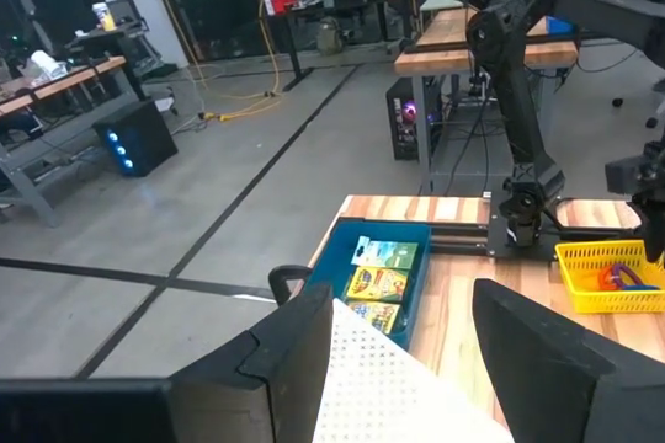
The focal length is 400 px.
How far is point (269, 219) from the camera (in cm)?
253.8
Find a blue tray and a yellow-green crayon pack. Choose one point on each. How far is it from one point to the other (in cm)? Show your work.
Blue tray: pixel (334, 268), depth ≈ 74.1 cm
Yellow-green crayon pack: pixel (377, 283), depth ≈ 69.7 cm
Gap in the image plane ≈ 8.2 cm
Depth gap = 74.1 - 69.7 = 4.4 cm
Total distance = sqrt(gap in the image plane^2 + depth gap^2) = sqrt(8.2^2 + 4.4^2) = 9.3 cm
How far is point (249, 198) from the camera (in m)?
2.78
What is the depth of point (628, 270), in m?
0.64
